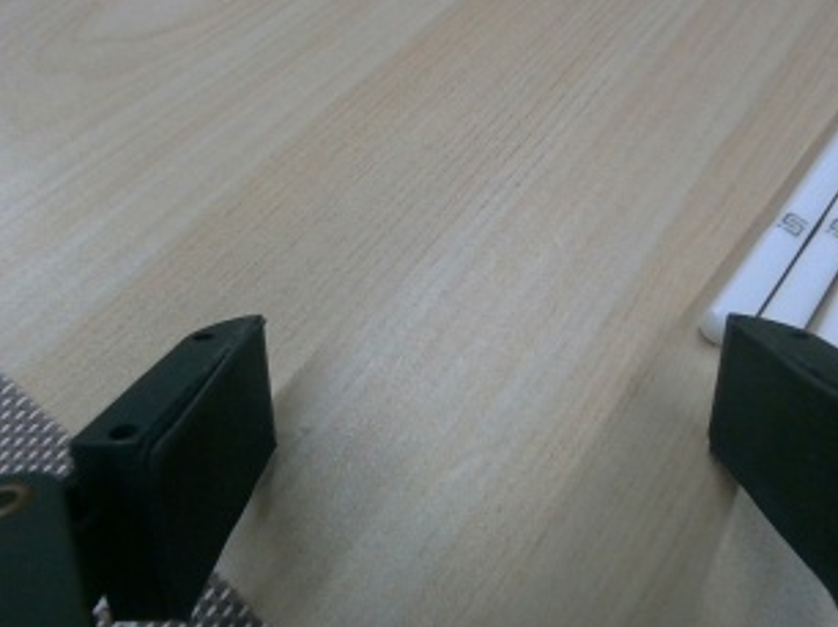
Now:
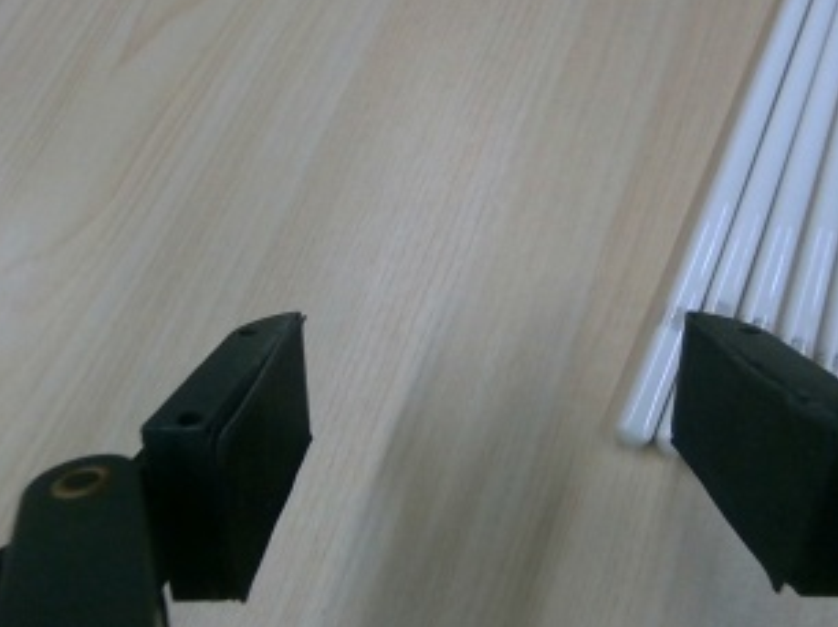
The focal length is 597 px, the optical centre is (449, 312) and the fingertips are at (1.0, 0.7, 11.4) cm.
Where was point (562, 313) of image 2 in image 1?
[655, 206]
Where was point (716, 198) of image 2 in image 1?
out of view
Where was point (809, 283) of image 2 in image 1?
out of view
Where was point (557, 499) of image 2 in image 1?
[611, 390]
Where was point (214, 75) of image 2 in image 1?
out of view
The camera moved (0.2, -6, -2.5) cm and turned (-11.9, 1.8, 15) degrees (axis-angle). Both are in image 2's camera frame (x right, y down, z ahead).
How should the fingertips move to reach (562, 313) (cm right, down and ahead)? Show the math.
In image 1: (655, 206)
Lens distortion: small
With the camera's turn undone = (655, 206) rotated by (11.9, -1.8, -15) degrees = (595, 22)
Parallax in y = 22 - 313 = -291 px
Pixels from centre = 22 - 312 = -290 px
Depth = (focal length · move down - pixels from centre · move ahead) / parallax = (597 · (-6) - (-290) · (-2.5)) / (-291) = (-3582 - 725) / (-291) = -4307 / (-291) = 14.8 cm
Right of the camera = (x - centre x) · depth / focal length = (562 - 449) · 14.8 / 597 = 2.8 cm
Down from the camera = (y - centre y) · depth / focal length = (313 - 312) · 14.8 / 597 = 0.0 cm
From the fingertips = (right, down, depth) - fingertips = (2.8, 0.0, 14.8) - (1.0, 0.7, 11.4) = (1.8, -0.7, 3.4) cm
Between the fingers? no
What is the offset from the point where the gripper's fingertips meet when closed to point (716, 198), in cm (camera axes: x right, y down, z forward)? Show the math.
In image 1: out of view, so can't triangulate
Estimated depth ≈ 15.2 cm
Right of the camera = (x - centre x) · depth / focal length = (716 - 449) · 15.2 / 597 = 6.8 cm
Down from the camera = (y - centre y) · depth / focal length = (198 - 312) · 15.2 / 597 = -2.9 cm
From the fingertips = (right, down, depth) - fingertips = (6.8, -2.9, 15.2) - (1.0, 0.7, 11.4) = (5.8, -3.6, 3.8) cm
Between the fingers? no
